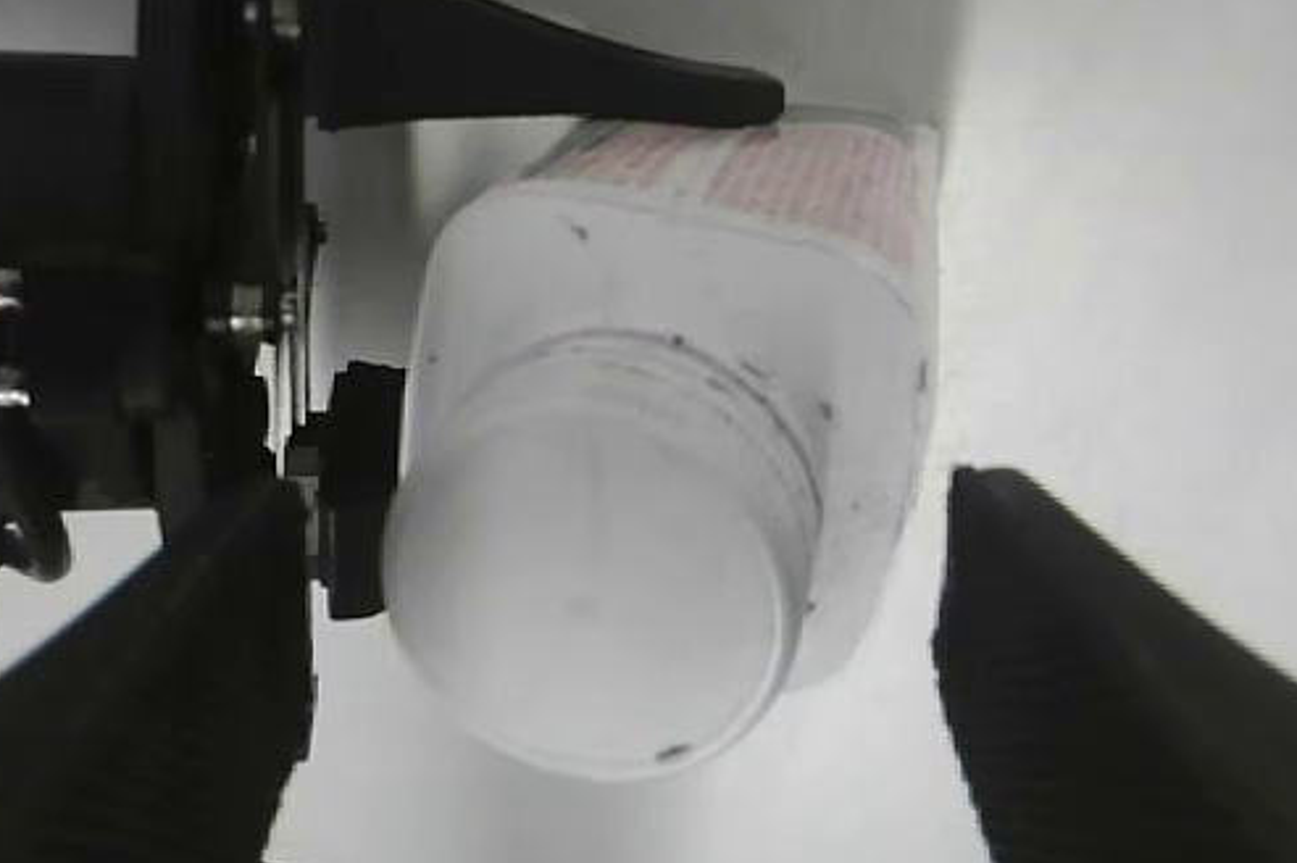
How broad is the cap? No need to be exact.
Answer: 35 millimeters
